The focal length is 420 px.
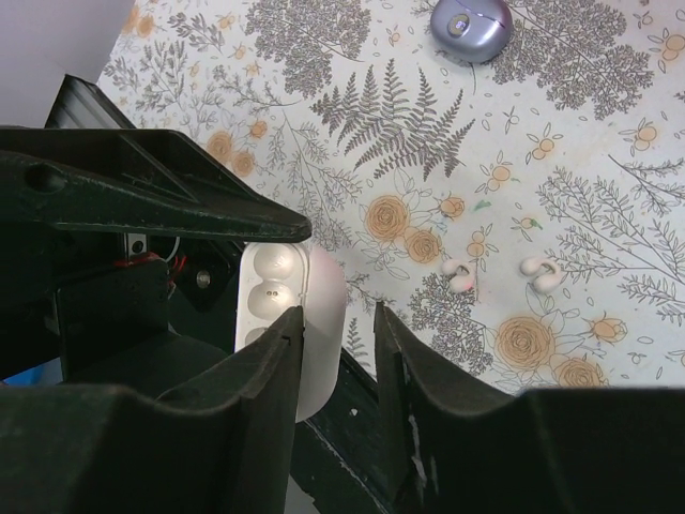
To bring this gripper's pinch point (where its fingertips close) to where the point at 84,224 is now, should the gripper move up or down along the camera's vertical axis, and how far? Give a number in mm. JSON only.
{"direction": "up", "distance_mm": 30}

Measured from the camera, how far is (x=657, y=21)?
0.913ft

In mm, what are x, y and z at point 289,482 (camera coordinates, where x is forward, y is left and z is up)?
(100, 13, -53)

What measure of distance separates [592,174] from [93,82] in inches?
24.96

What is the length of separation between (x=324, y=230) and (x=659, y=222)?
255mm

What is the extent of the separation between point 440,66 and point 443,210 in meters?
0.120

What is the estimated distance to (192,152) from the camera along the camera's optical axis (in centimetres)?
16.7

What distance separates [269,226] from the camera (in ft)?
0.451

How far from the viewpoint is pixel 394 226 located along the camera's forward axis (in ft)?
1.181

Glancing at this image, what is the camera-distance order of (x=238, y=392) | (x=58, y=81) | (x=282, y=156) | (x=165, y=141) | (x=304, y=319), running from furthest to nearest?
(x=58, y=81)
(x=282, y=156)
(x=165, y=141)
(x=304, y=319)
(x=238, y=392)

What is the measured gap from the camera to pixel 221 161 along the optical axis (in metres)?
0.457

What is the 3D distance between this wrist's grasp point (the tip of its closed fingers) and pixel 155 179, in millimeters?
81

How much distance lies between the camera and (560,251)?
0.983 feet

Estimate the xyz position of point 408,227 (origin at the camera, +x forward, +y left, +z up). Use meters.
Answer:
(0.354, -0.055, 0.029)

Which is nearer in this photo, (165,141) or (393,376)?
(393,376)

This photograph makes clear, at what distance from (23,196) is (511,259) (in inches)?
11.56

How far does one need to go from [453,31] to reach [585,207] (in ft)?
0.536

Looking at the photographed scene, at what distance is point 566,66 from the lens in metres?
0.303

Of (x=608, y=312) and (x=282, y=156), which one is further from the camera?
(x=282, y=156)

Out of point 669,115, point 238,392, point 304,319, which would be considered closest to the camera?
point 238,392

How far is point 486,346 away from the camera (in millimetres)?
321

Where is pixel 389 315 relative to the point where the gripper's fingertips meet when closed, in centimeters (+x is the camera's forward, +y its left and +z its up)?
(-1.7, -1.6, 0.2)

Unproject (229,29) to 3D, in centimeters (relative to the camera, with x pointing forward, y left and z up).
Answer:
(46.1, 12.5, 25.7)

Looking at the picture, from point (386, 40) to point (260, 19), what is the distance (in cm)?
15.6

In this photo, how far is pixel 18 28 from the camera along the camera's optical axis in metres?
0.523

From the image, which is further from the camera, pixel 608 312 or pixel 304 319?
pixel 608 312

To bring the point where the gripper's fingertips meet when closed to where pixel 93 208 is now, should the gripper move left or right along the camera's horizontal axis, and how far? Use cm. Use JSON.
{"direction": "left", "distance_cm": 7.3}
